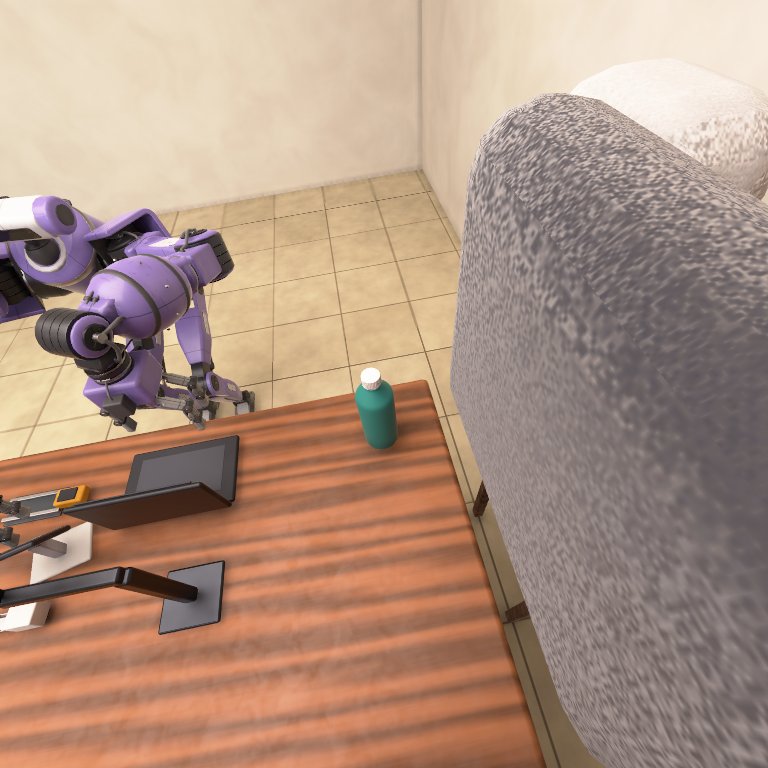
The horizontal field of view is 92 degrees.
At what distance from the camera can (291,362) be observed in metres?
2.061

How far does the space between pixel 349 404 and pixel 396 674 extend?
0.564 metres

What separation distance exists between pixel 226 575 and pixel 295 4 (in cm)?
323.5

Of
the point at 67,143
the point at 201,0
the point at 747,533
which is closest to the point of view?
the point at 747,533

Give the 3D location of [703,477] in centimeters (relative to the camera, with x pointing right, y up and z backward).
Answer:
(16.4, -4.8, -19.1)

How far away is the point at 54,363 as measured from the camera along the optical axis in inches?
87.42

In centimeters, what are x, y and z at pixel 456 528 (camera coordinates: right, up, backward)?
(14.8, -29.6, -76.1)

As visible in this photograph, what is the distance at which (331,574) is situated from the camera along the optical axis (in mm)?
730

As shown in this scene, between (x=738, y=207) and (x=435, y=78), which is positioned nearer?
(x=738, y=207)

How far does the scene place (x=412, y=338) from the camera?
6.856ft

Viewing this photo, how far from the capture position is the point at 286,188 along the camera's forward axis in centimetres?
321.7

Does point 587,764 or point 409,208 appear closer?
point 587,764

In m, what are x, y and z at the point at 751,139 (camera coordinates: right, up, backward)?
(0.375, 0.250, -0.379)

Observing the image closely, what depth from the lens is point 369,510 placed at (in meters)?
0.798

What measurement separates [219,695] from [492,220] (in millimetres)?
840

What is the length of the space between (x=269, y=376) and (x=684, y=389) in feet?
6.486

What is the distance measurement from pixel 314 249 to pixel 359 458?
219.8cm

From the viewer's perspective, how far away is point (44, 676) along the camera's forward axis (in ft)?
2.202

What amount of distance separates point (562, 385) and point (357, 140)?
338.5cm

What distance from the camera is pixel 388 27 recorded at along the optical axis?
99.12 inches

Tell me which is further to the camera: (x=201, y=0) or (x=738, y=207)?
(x=201, y=0)

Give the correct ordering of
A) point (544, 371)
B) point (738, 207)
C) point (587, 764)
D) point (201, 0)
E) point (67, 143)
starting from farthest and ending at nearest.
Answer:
point (67, 143), point (201, 0), point (587, 764), point (544, 371), point (738, 207)

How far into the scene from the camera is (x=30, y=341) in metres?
2.359
